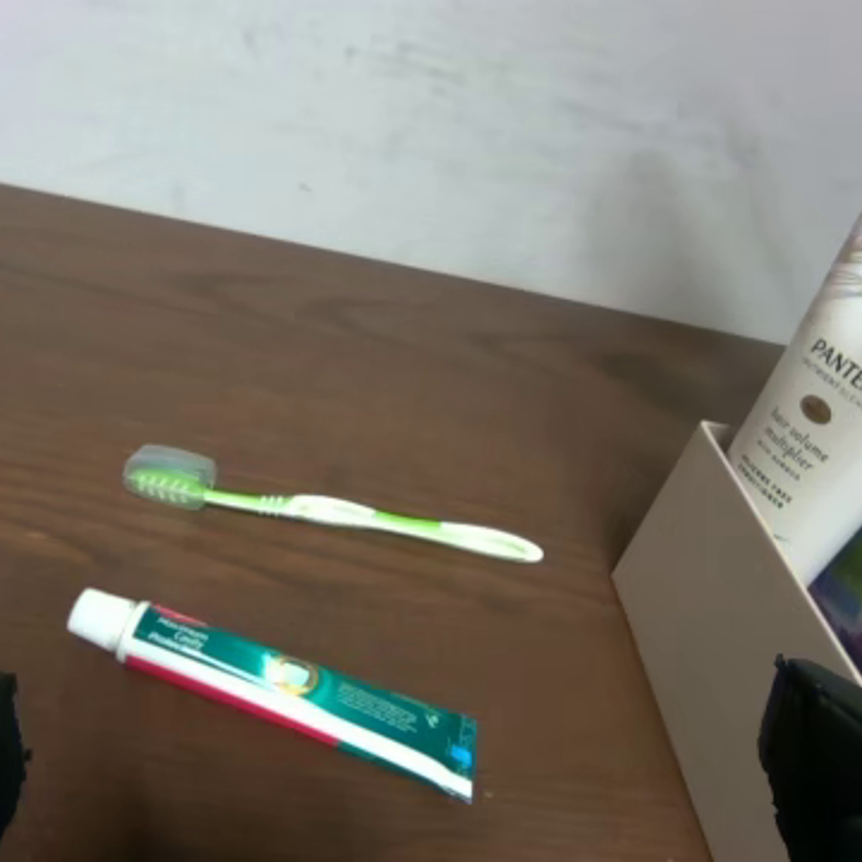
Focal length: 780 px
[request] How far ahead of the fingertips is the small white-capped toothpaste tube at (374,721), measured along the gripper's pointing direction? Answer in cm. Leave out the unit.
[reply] 11.9
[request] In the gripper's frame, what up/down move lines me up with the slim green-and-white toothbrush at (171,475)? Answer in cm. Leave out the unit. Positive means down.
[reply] 9.1
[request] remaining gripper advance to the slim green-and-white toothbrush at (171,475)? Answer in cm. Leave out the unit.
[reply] 22.0
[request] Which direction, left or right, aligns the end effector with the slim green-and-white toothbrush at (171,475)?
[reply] left
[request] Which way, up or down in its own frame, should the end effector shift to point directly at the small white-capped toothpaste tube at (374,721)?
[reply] down
